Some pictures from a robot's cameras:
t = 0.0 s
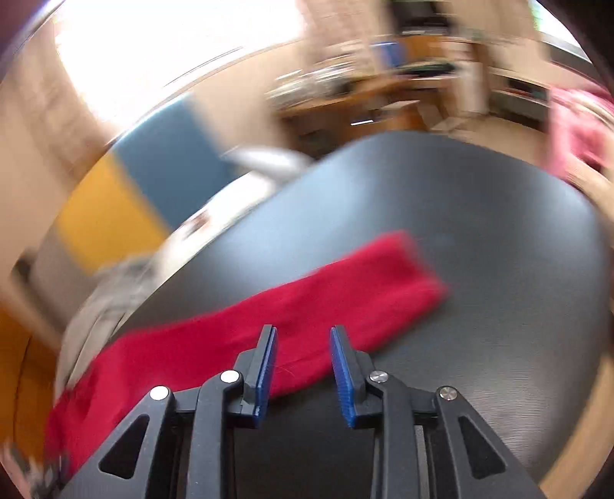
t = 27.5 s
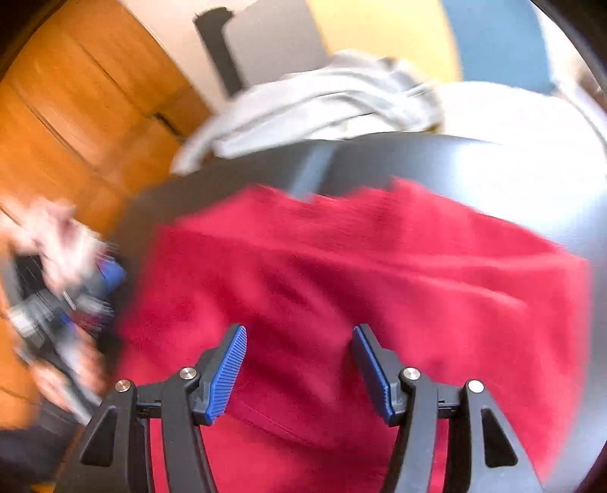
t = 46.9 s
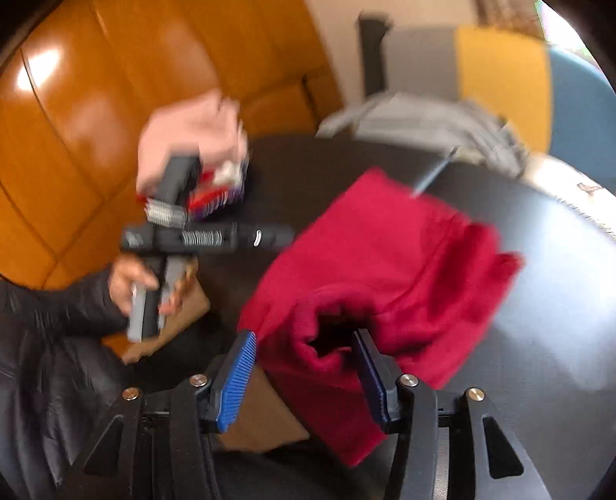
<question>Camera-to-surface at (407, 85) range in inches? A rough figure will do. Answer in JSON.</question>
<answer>{"estimate_in": 31}</answer>
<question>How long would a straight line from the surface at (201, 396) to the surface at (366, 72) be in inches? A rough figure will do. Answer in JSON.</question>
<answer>{"estimate_in": 47}</answer>
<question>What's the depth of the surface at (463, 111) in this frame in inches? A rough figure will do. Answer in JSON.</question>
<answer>{"estimate_in": 24}</answer>
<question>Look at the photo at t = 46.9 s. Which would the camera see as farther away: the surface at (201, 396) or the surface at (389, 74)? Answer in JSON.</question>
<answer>{"estimate": "surface at (389, 74)"}</answer>
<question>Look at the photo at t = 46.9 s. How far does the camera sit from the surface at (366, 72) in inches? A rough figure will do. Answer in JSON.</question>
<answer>{"estimate_in": 33}</answer>
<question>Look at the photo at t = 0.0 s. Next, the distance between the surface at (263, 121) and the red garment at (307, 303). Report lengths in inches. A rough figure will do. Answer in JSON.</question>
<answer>{"estimate_in": 45}</answer>
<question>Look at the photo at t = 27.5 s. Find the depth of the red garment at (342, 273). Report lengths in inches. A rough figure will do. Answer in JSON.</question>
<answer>{"estimate_in": 6}</answer>
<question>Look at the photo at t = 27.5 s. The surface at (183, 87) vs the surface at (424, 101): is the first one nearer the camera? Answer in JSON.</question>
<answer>{"estimate": false}</answer>
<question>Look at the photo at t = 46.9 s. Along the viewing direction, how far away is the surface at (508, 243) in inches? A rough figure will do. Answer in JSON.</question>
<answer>{"estimate_in": 9}</answer>
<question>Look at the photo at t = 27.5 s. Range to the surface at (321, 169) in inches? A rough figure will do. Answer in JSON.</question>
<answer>{"estimate_in": 11}</answer>
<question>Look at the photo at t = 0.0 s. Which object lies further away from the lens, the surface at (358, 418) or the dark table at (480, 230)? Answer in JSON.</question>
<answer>{"estimate": "dark table at (480, 230)"}</answer>
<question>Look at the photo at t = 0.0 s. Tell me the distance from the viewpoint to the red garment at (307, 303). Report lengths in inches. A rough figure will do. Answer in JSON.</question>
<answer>{"estimate_in": 10}</answer>
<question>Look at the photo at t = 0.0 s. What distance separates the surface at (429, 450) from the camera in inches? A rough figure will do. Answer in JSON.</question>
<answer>{"estimate_in": 2}</answer>
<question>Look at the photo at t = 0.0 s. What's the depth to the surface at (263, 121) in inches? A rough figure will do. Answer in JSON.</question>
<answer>{"estimate_in": 42}</answer>
